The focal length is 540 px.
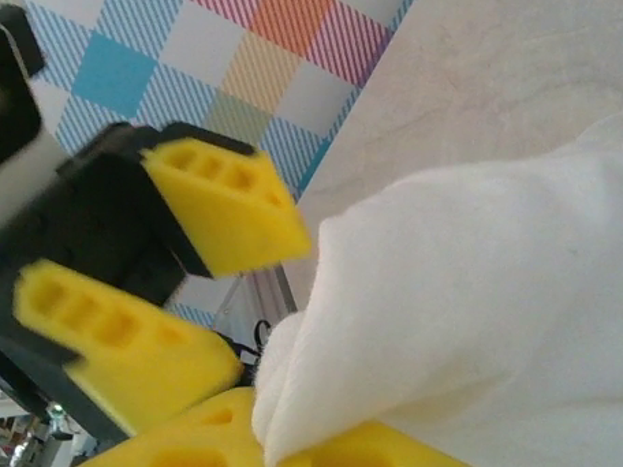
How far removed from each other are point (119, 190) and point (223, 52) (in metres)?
0.548

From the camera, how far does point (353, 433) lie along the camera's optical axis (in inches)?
2.96

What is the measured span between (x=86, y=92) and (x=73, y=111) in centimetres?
3.2

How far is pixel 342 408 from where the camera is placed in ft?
0.249

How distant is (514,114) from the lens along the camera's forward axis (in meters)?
0.438

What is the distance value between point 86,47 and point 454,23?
438 millimetres

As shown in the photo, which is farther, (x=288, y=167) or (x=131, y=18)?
(x=288, y=167)

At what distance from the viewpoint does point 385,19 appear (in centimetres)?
72.4

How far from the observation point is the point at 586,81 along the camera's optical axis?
38.7cm

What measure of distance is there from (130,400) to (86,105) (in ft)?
2.098

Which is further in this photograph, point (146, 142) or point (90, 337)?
point (146, 142)

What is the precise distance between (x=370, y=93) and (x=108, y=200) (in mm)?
535

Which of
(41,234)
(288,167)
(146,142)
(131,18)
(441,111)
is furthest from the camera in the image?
(288,167)

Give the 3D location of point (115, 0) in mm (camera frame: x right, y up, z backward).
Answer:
(-240, 286, -629)

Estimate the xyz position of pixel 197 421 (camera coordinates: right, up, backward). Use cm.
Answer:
(-1.7, -2.8, -7.9)

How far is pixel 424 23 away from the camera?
61.8 cm

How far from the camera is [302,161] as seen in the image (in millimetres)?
794

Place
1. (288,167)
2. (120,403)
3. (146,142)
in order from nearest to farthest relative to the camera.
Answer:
(120,403) < (146,142) < (288,167)

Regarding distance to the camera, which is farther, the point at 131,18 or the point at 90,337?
the point at 131,18

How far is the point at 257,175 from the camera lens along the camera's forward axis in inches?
6.89

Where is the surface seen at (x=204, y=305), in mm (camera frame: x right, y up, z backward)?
(-176, -117, -869)

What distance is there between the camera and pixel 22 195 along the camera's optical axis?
0.555 feet

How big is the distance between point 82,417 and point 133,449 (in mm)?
91
